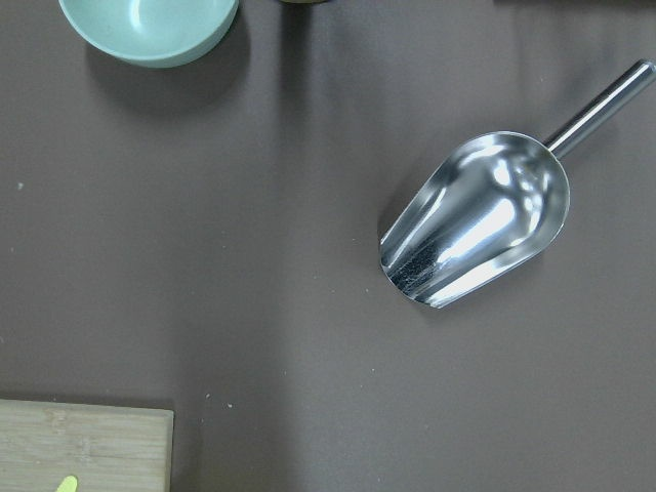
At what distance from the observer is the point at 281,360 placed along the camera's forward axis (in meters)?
0.381

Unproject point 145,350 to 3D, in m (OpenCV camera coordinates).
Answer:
(-0.148, 0.085, 0.381)

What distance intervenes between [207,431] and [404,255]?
8.25 inches

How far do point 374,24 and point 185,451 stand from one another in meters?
0.380

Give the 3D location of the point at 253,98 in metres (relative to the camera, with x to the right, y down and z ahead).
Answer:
(-0.062, -0.120, 0.390)

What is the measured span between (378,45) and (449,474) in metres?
0.352

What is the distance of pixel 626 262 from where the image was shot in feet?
1.261

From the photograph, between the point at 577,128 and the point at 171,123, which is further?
the point at 171,123

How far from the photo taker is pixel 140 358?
381 mm

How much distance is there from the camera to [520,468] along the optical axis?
0.377m

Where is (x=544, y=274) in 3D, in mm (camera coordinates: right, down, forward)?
(175, 24, 384)

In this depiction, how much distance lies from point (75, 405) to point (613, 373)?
427 millimetres

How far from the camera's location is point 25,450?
361 millimetres

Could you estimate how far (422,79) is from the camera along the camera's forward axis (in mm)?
390

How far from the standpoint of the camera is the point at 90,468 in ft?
1.184

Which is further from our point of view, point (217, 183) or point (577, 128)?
point (217, 183)

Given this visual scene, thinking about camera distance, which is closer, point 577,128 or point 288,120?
point 577,128

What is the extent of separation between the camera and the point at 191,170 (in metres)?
0.387

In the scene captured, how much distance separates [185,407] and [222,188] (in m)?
0.179

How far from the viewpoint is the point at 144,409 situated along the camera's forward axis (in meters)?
0.370

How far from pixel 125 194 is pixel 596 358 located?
1.323ft
